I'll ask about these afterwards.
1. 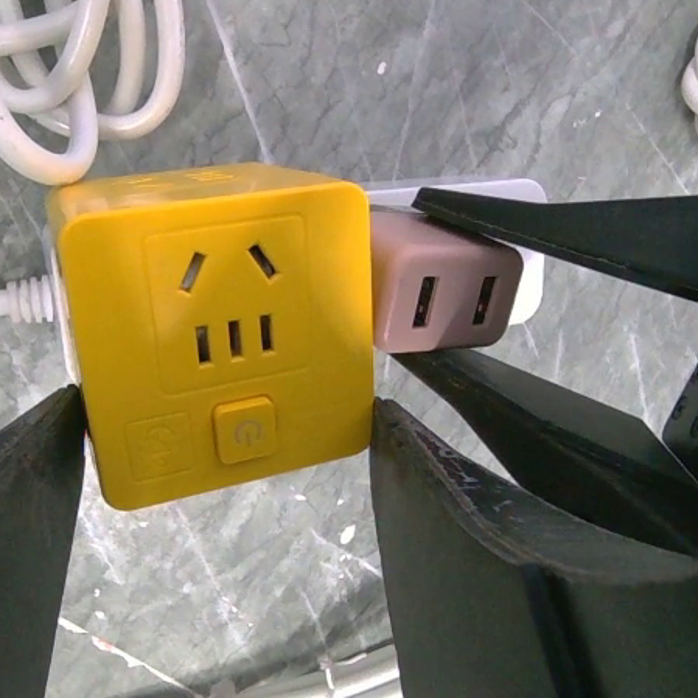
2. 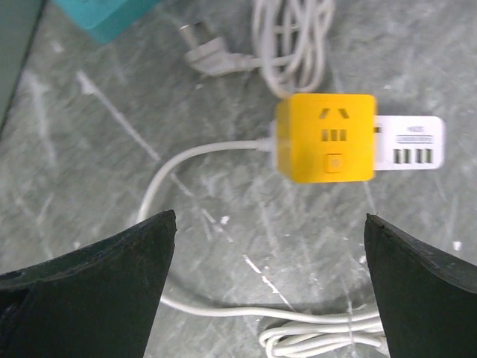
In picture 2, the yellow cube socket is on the right.
